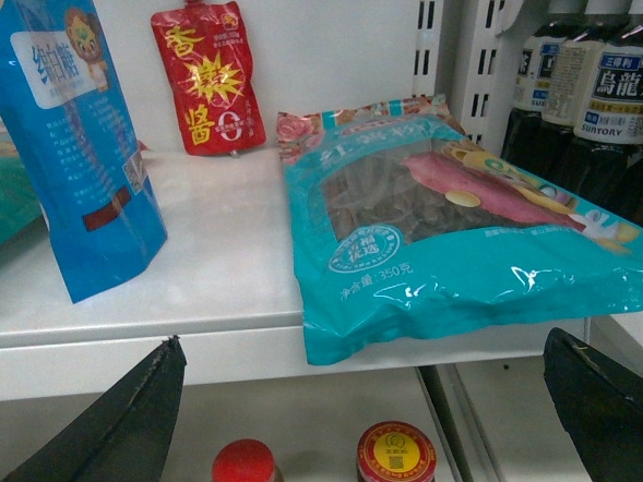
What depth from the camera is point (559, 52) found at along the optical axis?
16.57 inches

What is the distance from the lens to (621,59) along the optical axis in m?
0.35

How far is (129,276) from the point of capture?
27.2 cm

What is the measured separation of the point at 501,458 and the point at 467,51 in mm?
462

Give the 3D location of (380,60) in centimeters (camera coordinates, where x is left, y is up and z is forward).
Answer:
(-6.7, 20.6, 50.9)

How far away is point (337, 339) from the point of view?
0.668ft

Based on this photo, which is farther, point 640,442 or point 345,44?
point 345,44

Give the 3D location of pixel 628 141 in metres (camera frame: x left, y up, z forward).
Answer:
(-0.255, 0.083, 0.366)

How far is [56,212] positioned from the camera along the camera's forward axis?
0.751 feet

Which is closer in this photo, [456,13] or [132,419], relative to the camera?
[132,419]

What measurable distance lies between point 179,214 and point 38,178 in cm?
14.9

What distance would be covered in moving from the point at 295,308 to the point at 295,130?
1.038 feet

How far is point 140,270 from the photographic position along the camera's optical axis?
0.28 meters

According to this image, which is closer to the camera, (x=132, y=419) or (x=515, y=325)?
(x=132, y=419)

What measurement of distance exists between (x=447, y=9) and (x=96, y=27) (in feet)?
1.29

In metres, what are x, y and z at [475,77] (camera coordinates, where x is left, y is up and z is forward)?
(-0.182, 0.193, 0.526)

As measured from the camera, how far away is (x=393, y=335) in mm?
213

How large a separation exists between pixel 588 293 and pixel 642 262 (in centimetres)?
3.9

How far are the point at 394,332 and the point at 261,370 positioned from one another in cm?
7.7

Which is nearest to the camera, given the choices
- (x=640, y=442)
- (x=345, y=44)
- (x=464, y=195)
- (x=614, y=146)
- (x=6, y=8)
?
(x=640, y=442)

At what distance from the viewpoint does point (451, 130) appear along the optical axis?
38.7 cm

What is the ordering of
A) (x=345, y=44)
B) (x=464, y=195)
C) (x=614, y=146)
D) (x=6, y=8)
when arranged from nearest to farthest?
(x=6, y=8) → (x=464, y=195) → (x=614, y=146) → (x=345, y=44)

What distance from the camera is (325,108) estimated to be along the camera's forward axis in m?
0.52
